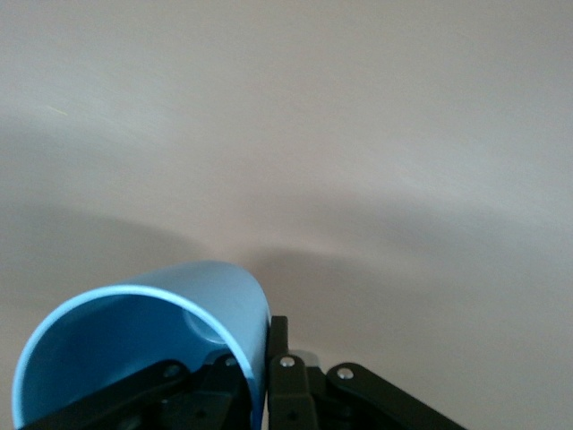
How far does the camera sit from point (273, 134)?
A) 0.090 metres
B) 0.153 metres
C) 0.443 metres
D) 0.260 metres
D
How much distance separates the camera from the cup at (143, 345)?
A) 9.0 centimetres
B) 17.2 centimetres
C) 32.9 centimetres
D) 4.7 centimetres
B
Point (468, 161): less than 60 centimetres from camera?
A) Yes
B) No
A
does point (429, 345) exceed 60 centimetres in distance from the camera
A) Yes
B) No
B
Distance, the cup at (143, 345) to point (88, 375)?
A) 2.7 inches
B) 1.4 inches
B
